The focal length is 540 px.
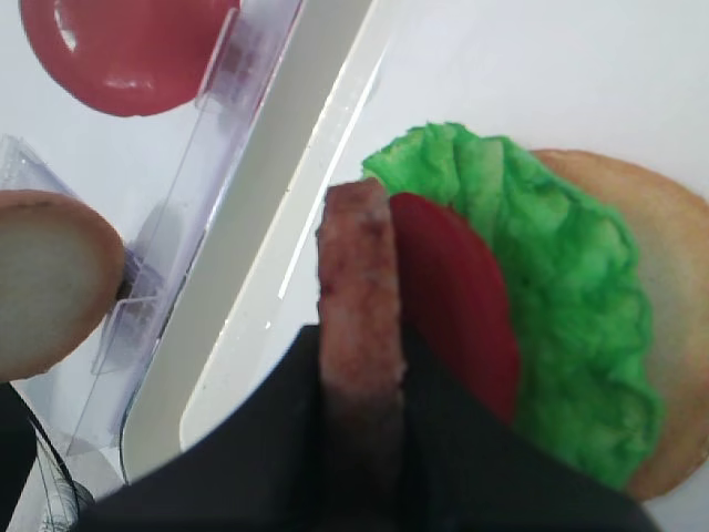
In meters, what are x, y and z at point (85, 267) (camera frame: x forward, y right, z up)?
(0.247, -0.123, -0.008)

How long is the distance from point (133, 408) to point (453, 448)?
20.6 centimetres

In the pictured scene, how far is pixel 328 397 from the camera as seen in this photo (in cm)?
9.0

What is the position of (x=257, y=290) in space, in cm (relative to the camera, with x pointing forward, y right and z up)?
(22.9, -4.2, -1.8)

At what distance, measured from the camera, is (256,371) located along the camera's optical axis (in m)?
0.23

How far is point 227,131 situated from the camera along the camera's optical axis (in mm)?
237

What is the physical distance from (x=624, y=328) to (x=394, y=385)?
63 mm

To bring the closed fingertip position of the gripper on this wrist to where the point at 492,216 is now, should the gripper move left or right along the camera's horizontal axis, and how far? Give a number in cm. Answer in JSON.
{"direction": "right", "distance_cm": 3.4}

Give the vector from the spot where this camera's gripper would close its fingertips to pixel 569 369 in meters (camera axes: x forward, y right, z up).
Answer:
(0.003, 0.049, -0.003)

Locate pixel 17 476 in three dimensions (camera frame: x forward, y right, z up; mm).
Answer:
(359, -225, -150)

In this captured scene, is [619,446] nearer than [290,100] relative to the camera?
Yes

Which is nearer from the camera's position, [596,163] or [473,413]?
[473,413]

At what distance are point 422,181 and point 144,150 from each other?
17.4 cm

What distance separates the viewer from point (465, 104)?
178 millimetres

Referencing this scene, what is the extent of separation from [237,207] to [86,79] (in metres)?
0.07

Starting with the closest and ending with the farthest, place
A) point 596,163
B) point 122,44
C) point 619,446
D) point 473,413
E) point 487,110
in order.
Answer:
point 473,413, point 619,446, point 596,163, point 487,110, point 122,44

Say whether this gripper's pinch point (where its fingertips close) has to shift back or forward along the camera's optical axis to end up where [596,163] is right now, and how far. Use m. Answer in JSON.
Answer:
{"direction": "forward", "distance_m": 0.022}

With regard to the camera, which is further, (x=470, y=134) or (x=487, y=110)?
(x=487, y=110)

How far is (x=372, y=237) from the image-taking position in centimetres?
9.5

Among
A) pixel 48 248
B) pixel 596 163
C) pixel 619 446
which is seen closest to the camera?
pixel 619 446

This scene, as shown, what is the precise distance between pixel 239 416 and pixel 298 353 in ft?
0.07

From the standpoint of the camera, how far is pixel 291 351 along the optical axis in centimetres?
10.2

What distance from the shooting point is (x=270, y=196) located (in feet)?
0.72

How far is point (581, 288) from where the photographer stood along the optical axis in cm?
12.5

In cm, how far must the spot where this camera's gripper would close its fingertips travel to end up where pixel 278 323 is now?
10.5

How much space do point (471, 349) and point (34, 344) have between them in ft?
0.72

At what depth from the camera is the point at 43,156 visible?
325 millimetres
